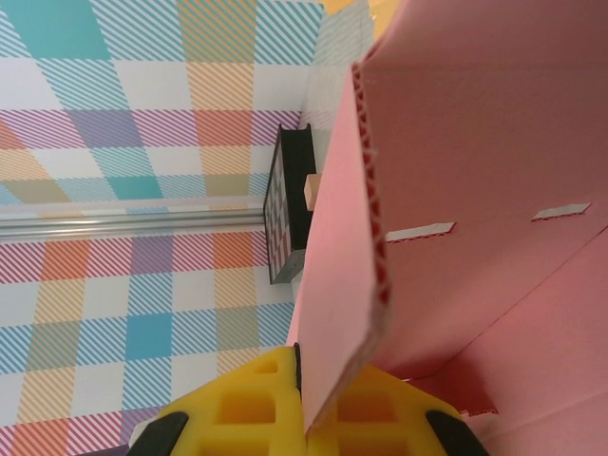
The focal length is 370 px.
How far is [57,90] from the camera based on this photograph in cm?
48.5

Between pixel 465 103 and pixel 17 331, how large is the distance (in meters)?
0.878

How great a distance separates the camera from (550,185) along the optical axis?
0.320 ft

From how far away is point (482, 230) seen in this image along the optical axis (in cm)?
10.7

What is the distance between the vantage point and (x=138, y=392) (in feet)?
2.273

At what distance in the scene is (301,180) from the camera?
1.648ft

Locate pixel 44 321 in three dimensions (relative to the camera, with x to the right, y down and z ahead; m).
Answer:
(-0.496, 0.179, 0.718)

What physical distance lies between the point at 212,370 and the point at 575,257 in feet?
2.330

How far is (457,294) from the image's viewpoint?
0.140 m

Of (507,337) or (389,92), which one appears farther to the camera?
(507,337)

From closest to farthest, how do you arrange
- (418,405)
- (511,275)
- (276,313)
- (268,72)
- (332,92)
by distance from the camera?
(418,405)
(511,275)
(332,92)
(268,72)
(276,313)

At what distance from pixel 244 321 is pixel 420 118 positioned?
0.751 metres

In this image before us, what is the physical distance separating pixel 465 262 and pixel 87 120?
57.9cm

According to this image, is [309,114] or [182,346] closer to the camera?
[309,114]

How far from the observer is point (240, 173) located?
71.7 centimetres

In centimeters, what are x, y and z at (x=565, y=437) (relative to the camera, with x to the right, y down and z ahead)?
(9.5, 7.5, 13.3)

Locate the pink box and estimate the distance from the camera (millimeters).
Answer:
(475, 142), 81 millimeters

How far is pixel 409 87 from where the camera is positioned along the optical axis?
6.8 centimetres
